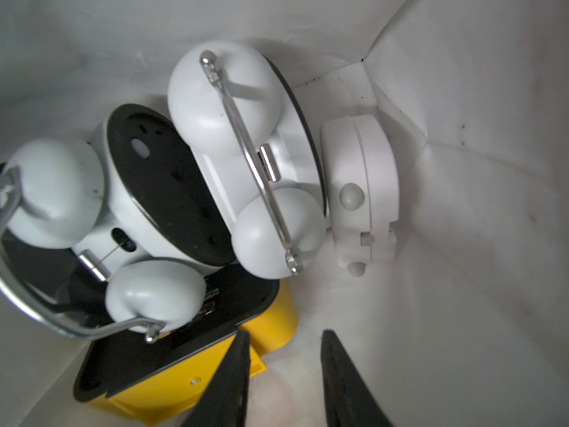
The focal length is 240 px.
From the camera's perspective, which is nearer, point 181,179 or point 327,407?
point 327,407

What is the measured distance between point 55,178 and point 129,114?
5.2 centimetres

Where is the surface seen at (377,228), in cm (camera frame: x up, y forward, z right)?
(-1.0, 16.5, 6.3)

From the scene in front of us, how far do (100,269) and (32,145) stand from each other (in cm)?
6.3

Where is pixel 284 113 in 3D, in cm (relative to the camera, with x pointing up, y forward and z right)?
(4.9, 12.4, 0.0)

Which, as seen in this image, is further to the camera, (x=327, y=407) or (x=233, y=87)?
(x=233, y=87)

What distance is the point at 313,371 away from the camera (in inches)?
7.52

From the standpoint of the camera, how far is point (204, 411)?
0.065 metres

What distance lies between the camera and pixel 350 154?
0.153 meters

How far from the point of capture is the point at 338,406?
65 millimetres

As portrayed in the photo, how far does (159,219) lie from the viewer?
124 mm

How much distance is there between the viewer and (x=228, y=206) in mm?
125

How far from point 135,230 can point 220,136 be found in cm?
6.5

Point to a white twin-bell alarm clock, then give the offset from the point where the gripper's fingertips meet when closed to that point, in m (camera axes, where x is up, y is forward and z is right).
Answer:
(247,159), offset (0.070, 0.004, -0.014)

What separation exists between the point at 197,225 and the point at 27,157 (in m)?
0.079

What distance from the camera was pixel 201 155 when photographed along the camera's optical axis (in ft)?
0.378

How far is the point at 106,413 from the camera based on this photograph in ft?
0.493

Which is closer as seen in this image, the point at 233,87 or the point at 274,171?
the point at 233,87
